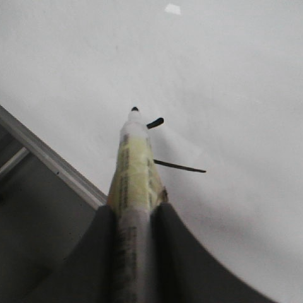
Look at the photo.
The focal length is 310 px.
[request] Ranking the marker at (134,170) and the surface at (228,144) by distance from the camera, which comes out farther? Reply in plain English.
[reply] I'd go with the surface at (228,144).
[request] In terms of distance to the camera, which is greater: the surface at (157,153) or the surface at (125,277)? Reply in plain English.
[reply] The surface at (157,153) is farther.
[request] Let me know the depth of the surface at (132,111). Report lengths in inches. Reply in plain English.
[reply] Estimated at 7.1 inches.
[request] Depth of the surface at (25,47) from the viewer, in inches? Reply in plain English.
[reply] Looks like 10.9 inches.
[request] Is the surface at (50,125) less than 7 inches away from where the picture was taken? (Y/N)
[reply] N.
